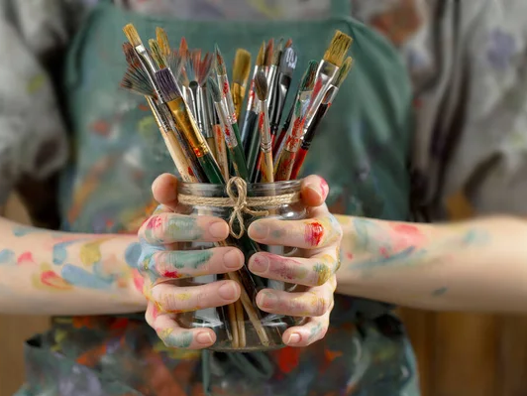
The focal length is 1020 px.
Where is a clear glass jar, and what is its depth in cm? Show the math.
Location: (246, 310)
Edges: (242, 349), (248, 185)
Apparent span = sqrt((248 - 242)^2 + (349 - 185)^2) = 164 px
Physical span ≈ 11.0 cm
Distance from the camera = focal length * physical span / apparent span = 1020 * 11.0 / 164 = 68.4 cm
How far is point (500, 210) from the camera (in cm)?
83.1
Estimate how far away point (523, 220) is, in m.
0.825
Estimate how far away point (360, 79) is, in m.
0.835
